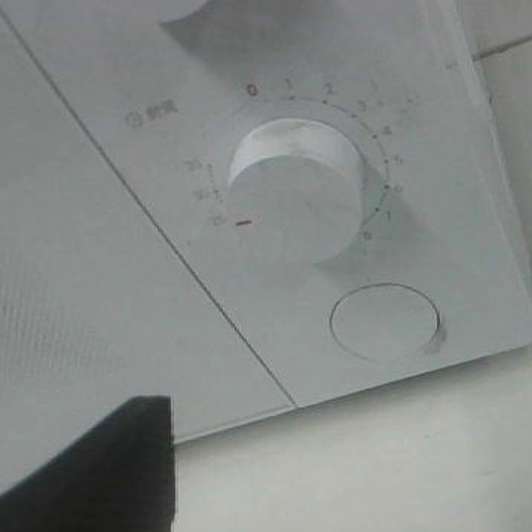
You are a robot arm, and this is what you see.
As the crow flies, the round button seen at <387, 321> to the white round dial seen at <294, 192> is 69 millimeters.
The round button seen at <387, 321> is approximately 35 millimeters in width.
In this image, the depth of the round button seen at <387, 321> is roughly 239 millimeters.
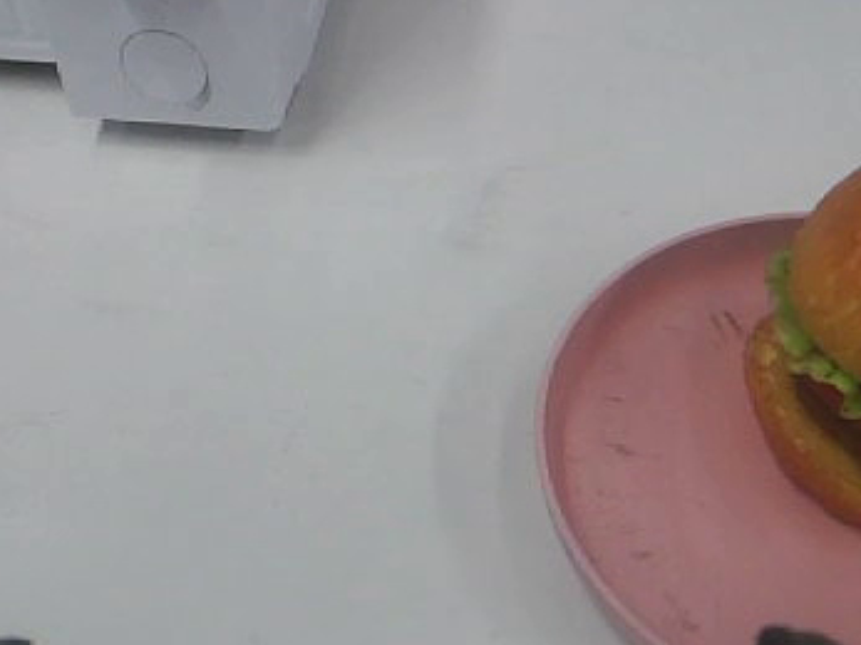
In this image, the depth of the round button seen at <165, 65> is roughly 494 millimeters.
